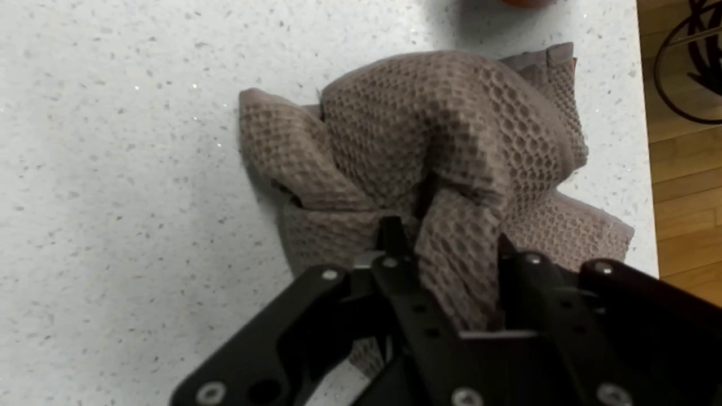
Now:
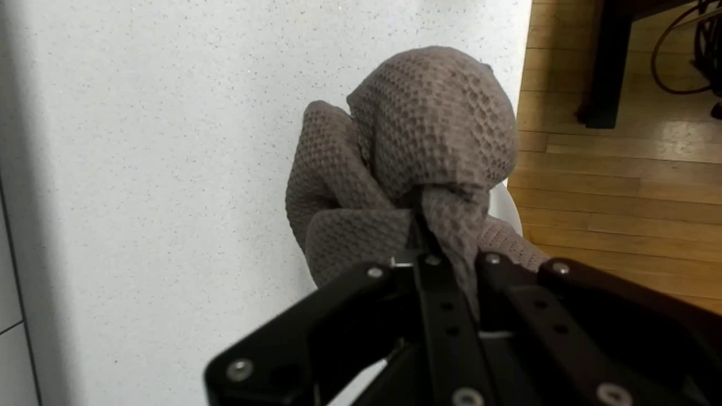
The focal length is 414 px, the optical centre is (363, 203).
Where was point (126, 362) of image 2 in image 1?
out of view
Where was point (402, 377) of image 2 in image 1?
on the gripper
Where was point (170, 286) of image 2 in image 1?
out of view
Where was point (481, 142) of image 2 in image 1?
moved
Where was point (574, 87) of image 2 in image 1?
hidden
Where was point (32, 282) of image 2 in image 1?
out of view
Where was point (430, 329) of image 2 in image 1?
on the gripper
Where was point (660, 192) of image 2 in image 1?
hidden
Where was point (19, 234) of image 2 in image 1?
out of view
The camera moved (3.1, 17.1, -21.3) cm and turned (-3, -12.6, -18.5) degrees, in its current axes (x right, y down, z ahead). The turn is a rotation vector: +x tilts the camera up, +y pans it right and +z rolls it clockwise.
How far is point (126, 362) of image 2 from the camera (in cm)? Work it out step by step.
In image 1: out of view, so can't triangulate
Depth ≈ 56.2 cm
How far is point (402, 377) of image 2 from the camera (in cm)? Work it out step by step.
In image 1: it moves with the camera, so can't triangulate
Depth ≈ 8.5 cm
